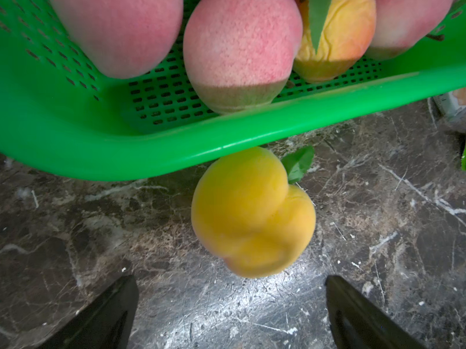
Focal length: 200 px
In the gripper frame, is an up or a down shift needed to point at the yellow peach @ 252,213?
up
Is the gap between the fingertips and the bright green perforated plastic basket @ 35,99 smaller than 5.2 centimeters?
No
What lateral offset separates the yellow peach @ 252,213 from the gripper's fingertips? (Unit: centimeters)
right: 1.2
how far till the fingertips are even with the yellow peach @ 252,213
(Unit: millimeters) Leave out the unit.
23
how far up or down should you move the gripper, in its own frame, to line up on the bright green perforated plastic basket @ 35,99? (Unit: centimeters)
up: 7.7
